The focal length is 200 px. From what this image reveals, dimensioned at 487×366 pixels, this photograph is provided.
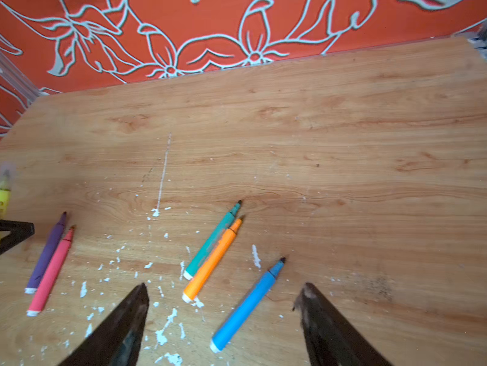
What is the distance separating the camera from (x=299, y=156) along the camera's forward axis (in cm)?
34.3

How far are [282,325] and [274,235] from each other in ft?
0.31

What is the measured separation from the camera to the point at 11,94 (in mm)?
563

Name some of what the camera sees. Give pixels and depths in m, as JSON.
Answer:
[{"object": "blue pen", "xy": [246, 305], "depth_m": 0.236}, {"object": "purple pen", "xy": [47, 253], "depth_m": 0.305}, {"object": "green pen", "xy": [213, 241], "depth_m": 0.279}]

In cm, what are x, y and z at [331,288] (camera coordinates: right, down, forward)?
(9.8, 11.2, 24.8)

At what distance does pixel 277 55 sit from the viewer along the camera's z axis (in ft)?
1.65

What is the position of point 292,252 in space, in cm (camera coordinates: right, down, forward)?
(6.1, 8.3, 27.2)

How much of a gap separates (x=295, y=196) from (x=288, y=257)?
8.3 centimetres

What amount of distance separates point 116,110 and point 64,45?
23.3 centimetres

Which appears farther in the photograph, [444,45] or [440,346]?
[444,45]

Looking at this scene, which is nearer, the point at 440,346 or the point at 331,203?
the point at 440,346

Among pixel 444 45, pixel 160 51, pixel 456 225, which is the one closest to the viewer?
pixel 456 225

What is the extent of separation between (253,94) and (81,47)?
0.49m

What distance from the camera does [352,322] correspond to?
0.23 metres

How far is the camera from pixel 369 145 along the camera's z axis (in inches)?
13.19

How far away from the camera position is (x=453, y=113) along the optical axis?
1.119 ft

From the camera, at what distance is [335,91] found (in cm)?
40.4

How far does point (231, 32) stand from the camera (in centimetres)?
46.7
